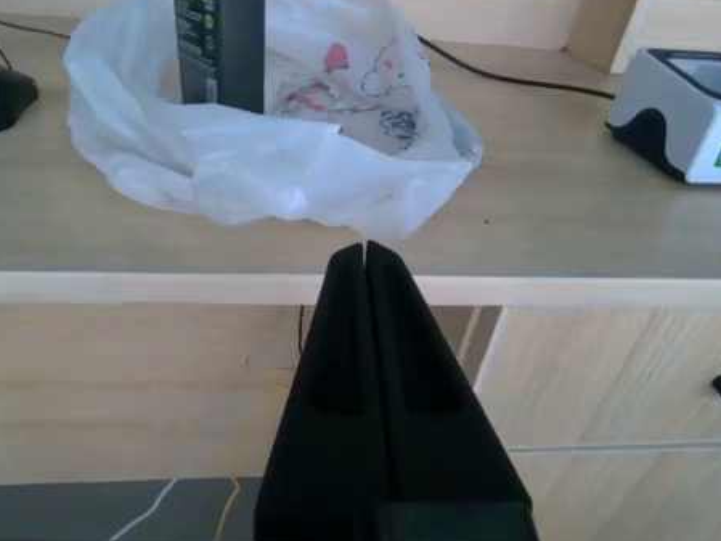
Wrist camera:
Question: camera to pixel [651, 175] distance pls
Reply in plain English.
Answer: Measured from the camera, pixel [651, 175] is 40 centimetres away.

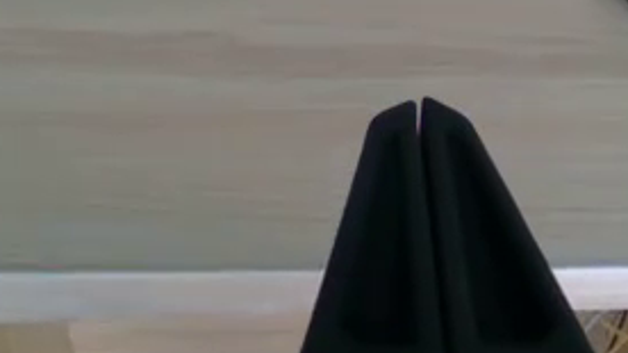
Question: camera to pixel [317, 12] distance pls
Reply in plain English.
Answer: Measured from the camera, pixel [317, 12] is 31 centimetres away.

